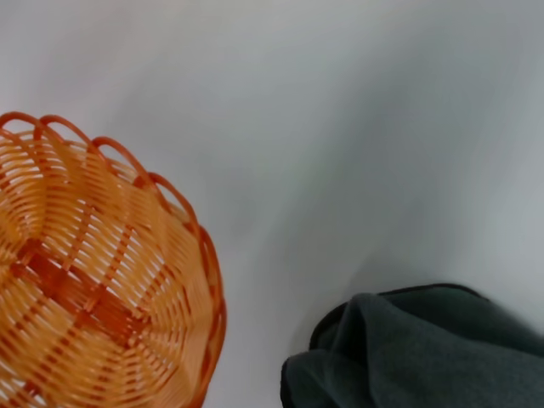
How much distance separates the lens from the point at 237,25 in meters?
0.375

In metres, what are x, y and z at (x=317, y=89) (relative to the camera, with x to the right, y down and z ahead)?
(0.041, -0.075, 0.363)

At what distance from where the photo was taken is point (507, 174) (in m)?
0.344

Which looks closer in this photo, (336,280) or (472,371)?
(472,371)

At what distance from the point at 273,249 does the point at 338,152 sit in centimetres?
8.0

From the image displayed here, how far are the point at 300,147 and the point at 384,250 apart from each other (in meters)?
0.090

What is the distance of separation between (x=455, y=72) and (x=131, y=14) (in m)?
0.234

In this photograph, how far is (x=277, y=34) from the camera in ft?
1.211

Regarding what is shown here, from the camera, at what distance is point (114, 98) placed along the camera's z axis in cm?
39.0

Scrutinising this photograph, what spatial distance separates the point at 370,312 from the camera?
0.954 feet

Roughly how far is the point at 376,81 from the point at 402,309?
152 mm

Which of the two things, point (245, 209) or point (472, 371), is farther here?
point (245, 209)

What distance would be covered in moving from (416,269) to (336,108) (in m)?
0.121

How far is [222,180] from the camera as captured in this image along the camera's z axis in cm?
37.0

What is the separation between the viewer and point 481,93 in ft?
1.144

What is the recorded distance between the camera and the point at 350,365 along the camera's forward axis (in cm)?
28.8

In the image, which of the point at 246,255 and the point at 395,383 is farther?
the point at 246,255

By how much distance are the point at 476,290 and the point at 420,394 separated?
5.01 inches

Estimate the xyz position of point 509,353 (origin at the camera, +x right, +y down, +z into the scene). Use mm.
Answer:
(125, 77, 266)

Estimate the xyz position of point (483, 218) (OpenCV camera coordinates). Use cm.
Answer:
(14.6, 1.3, 34.4)

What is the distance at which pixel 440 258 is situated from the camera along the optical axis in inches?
13.65
